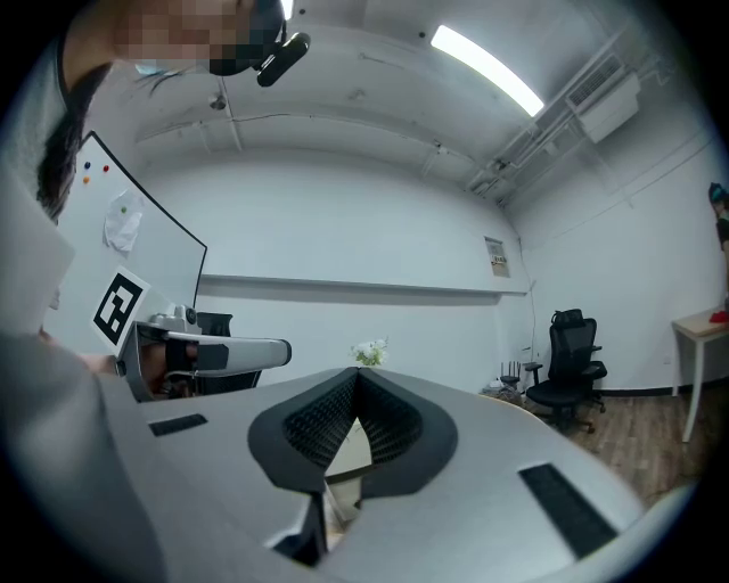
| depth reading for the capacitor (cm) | not in frame |
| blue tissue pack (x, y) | blue tissue pack not visible |
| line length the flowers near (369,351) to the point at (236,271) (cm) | 119 |
